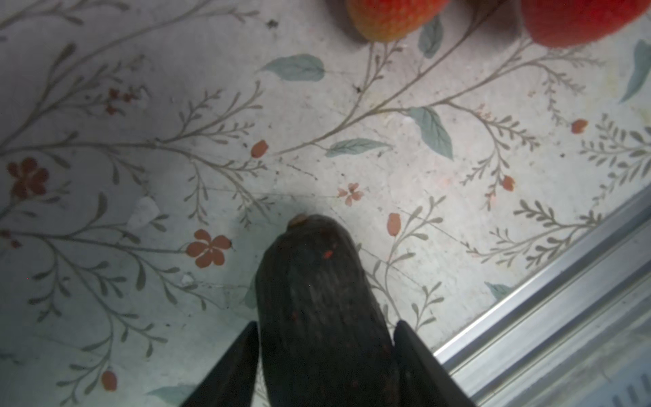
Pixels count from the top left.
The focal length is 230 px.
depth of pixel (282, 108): 9.8 centimetres
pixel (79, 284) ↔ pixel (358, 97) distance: 14.5 centimetres
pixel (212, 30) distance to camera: 9.1 centimetres
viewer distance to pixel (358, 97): 10.1 centimetres
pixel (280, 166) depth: 10.2 centimetres
